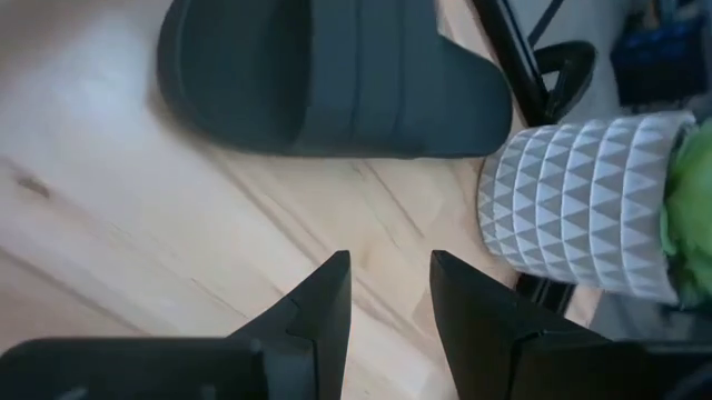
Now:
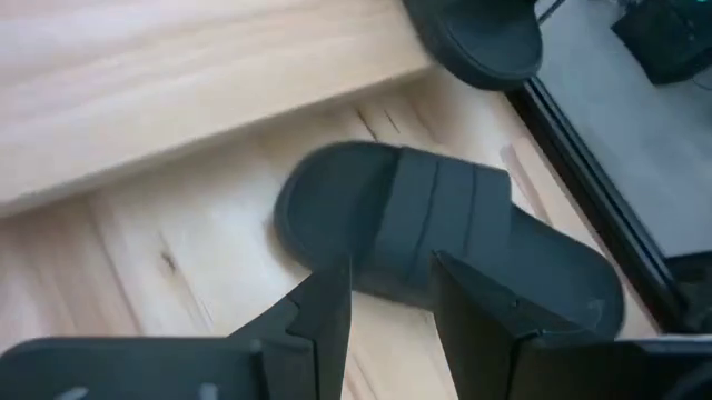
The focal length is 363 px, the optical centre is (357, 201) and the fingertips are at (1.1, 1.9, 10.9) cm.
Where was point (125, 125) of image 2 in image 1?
out of view
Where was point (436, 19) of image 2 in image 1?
out of view
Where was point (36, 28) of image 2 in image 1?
out of view
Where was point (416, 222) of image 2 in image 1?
[350, 75]
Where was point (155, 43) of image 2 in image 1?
out of view
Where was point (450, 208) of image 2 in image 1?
[382, 49]
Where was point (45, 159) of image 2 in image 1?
out of view
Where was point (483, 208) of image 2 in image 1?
[414, 43]
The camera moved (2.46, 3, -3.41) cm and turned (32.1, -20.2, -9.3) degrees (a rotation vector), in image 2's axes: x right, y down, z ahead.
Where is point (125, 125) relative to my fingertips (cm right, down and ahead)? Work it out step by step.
Match in image 1: out of view, so can't triangulate
Depth ≈ 16.6 cm
Right of the camera ≈ -10.8 cm
Down from the camera ≈ -3.5 cm
Offset = (right, down, depth) − fingertips = (-10.8, -3.5, 16.6) − (1.1, 1.9, 10.9) = (-11.9, -5.4, 5.7) cm
Would the fingertips close on that exact spot? no
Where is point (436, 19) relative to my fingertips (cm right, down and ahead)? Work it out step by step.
Match in image 1: out of view, so can't triangulate
Depth ≈ 23.3 cm
Right of the camera = (x − centre x) × depth / focal length = (436 − 357) × 23.3 / 363 = 5.1 cm
Down from the camera = (y − centre y) × depth / focal length = (19 − 201) × 23.3 / 363 = -11.7 cm
Offset = (right, down, depth) − fingertips = (5.1, -11.7, 23.3) − (1.1, 1.9, 10.9) = (4.0, -13.6, 12.4) cm
Would the fingertips close on that exact spot? no
